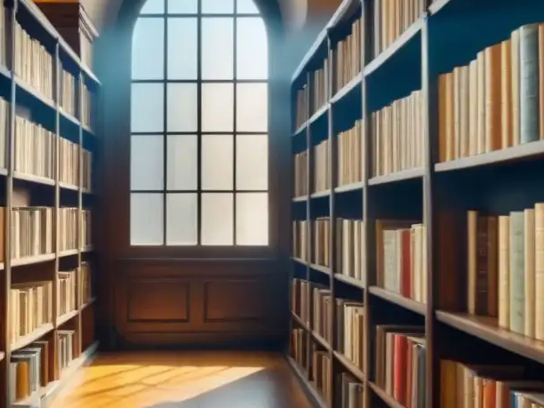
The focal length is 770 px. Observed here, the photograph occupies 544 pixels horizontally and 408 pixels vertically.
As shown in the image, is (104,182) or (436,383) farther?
(104,182)

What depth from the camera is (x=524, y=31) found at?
6.11 feet

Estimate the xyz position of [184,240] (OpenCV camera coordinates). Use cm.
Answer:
(-82, 34, 715)

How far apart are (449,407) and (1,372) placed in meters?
2.35

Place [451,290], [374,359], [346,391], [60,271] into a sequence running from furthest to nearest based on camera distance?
[60,271] > [346,391] > [374,359] > [451,290]

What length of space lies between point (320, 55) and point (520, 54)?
11.2 feet

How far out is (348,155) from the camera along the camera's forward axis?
4.14m

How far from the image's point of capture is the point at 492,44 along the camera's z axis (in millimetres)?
2653

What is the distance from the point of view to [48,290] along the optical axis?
490cm

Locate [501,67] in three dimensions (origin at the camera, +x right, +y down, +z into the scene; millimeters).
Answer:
(604, -362, 2061)

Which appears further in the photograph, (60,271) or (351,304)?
(60,271)

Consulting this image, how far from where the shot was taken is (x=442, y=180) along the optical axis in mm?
2512

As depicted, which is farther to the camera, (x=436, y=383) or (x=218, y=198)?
(x=218, y=198)

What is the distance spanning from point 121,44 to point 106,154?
106 centimetres

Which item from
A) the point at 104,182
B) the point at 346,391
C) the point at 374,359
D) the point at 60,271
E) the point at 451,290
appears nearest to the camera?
the point at 451,290

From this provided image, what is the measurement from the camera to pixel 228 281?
694 centimetres

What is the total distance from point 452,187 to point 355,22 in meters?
1.76

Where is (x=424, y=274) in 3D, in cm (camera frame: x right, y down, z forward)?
(51, 24, 266)

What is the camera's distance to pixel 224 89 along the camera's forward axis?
23.8 ft

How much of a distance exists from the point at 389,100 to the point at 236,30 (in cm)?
384

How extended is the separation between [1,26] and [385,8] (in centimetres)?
197

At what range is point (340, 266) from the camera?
14.0 feet

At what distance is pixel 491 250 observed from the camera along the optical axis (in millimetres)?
2293
